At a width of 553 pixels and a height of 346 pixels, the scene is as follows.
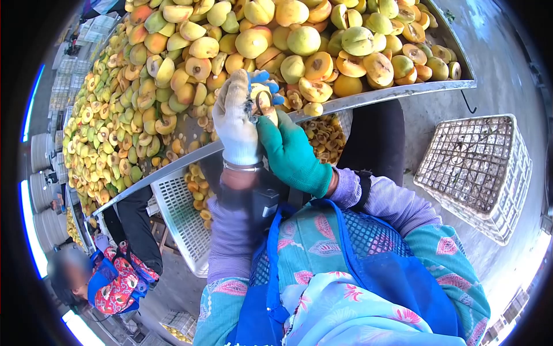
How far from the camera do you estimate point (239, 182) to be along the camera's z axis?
242 mm

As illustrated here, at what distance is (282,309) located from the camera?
0.13m

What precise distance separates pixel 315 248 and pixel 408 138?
763mm

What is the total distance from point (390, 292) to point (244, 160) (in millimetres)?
223

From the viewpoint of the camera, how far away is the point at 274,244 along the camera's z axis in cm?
20.7

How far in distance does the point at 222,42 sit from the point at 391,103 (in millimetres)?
411

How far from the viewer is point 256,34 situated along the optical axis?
0.24m

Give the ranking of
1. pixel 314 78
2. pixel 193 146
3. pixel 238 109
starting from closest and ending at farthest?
pixel 238 109 < pixel 314 78 < pixel 193 146

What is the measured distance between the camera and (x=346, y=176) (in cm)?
24.7

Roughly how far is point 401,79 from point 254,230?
0.40 m

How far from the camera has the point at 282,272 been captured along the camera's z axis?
19.9 cm

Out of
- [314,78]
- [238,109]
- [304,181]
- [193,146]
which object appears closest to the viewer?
[238,109]

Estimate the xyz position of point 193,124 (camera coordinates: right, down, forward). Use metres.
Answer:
(-0.244, -0.127, 0.388)

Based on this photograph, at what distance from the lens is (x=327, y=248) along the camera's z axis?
0.21 m

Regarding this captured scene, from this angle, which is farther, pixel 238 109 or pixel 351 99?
pixel 351 99

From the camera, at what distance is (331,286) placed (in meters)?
0.15

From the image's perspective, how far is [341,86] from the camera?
0.30m

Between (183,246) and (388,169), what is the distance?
32.59 inches

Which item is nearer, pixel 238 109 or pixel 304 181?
pixel 238 109

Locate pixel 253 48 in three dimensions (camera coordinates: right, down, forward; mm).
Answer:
(-67, -230, 259)

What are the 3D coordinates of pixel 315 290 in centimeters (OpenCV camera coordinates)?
(2.2, 9.8, 12.6)

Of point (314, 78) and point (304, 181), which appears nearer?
point (304, 181)

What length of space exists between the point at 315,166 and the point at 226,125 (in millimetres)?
126
